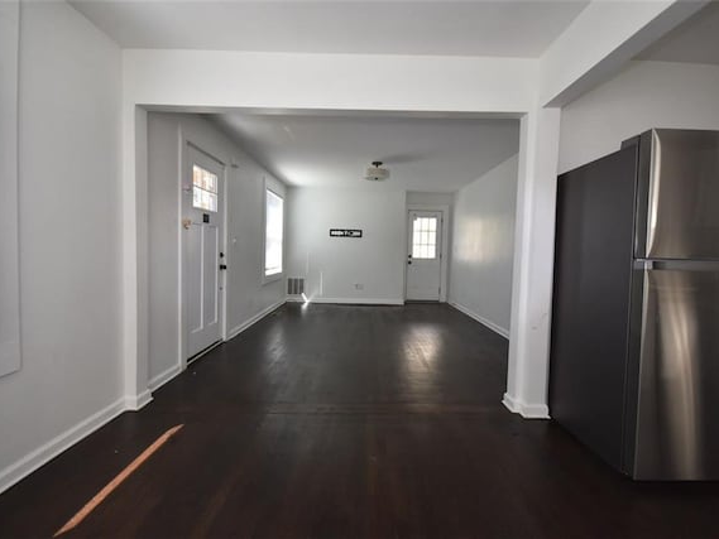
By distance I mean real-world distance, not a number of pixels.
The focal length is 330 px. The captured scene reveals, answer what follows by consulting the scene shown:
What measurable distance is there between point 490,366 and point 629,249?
6.82 feet

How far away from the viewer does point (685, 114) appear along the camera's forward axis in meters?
2.61

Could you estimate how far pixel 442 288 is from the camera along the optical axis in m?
7.82

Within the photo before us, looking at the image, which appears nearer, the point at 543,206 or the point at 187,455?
the point at 187,455

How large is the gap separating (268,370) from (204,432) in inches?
43.9

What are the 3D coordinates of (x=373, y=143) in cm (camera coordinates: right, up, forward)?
(17, 157, 412)

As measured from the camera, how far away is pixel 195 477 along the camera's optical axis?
1.73 meters

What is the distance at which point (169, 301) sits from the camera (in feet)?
9.61

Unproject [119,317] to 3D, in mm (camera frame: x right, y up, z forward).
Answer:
(-1729, -346, 2378)

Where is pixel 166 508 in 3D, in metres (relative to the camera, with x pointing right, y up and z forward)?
(-0.89, -1.10, 1.53)

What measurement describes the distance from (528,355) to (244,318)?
12.4ft

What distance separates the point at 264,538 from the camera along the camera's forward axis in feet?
4.52

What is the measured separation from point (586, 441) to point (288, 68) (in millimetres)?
3172

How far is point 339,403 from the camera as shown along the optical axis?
8.53ft

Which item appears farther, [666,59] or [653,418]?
[666,59]

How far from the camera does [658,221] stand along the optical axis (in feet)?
5.56

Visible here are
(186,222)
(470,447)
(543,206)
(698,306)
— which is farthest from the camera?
(186,222)

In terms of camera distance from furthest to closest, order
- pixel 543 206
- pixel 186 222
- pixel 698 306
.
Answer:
pixel 186 222
pixel 543 206
pixel 698 306

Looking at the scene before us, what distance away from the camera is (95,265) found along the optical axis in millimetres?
2142

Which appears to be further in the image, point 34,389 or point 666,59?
point 666,59

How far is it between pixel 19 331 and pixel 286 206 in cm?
566

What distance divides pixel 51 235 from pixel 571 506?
305 cm

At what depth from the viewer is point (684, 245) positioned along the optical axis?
1.69 m
